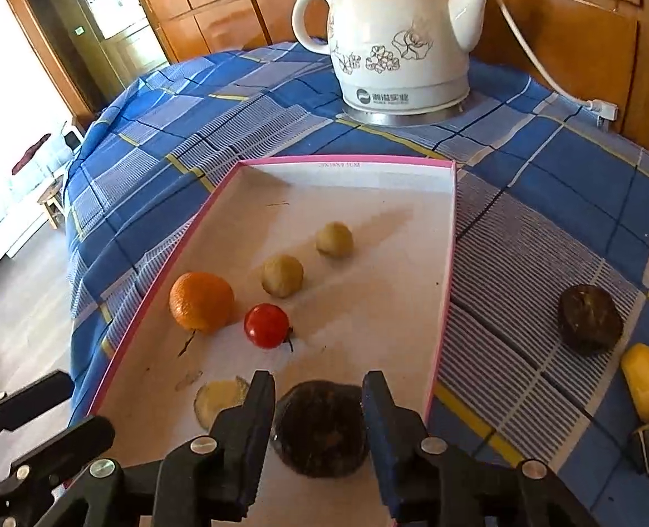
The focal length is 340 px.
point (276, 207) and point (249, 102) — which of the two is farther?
point (249, 102)

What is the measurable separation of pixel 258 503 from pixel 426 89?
35.8cm

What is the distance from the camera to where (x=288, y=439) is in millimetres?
134

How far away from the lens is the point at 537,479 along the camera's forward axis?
0.058m

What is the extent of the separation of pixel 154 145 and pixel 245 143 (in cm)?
23.2

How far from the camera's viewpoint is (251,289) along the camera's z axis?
0.234 meters

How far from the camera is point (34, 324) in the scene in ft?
3.871

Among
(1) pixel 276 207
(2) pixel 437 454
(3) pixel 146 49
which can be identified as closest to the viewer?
(2) pixel 437 454

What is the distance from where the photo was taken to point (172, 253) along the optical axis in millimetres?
236

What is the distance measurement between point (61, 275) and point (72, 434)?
1.736m

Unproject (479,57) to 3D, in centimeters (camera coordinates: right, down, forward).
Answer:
(21.9, -29.7, 38.5)

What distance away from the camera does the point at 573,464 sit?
0.119 m

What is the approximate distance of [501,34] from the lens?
33.0cm

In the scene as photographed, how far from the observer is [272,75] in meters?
0.536

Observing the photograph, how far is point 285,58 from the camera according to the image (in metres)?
0.596

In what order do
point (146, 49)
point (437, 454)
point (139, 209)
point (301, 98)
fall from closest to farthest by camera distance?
1. point (437, 454)
2. point (139, 209)
3. point (301, 98)
4. point (146, 49)

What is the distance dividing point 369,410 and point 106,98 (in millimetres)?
4553

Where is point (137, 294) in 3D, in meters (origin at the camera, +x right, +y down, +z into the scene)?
(-0.149, 0.023, 0.243)

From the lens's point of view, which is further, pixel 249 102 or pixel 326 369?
pixel 249 102

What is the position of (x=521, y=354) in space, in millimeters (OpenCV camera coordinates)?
(112, 49, 165)

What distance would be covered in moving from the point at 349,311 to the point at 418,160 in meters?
0.122

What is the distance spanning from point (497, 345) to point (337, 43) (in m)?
0.312

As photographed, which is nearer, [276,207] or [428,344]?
[428,344]
